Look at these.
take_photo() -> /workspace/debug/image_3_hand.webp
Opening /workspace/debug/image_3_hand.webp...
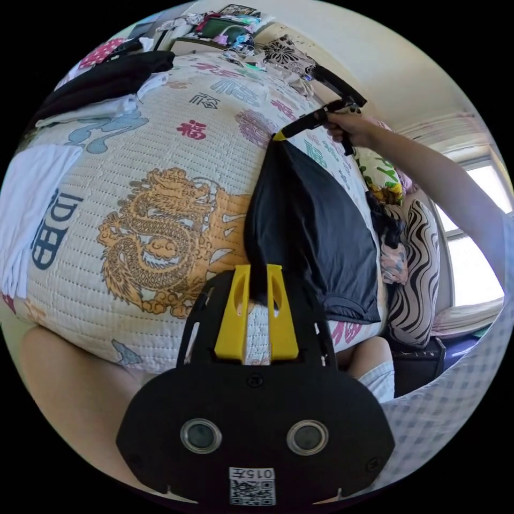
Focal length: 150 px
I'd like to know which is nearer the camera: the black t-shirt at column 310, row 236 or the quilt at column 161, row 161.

the quilt

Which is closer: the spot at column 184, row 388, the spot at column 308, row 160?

the spot at column 184, row 388

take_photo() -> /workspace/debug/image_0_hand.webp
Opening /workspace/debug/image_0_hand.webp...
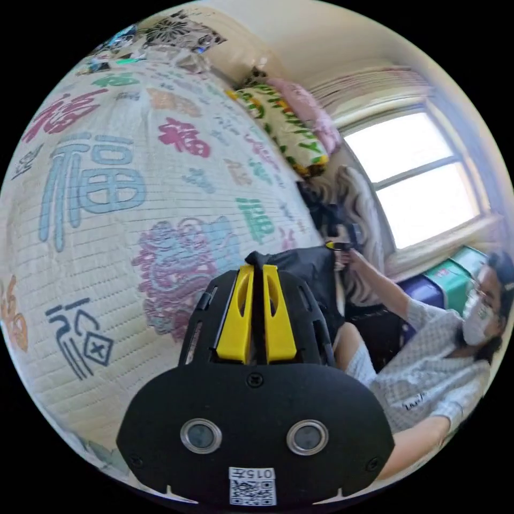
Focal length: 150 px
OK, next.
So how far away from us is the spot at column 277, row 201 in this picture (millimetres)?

approximately 493 mm

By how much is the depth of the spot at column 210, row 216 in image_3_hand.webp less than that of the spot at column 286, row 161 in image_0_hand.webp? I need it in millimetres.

782 mm

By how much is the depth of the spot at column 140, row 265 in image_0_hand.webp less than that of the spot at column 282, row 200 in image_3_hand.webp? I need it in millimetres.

114 mm

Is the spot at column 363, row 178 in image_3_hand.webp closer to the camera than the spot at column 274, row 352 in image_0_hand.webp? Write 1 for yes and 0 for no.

0

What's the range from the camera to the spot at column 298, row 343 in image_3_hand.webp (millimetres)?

approximately 65 mm

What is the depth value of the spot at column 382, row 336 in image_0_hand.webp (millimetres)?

approximately 854 mm

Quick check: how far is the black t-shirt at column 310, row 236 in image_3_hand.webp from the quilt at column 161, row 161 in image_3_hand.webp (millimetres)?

approximately 270 mm

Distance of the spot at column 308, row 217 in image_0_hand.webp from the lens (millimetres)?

approximately 767 mm

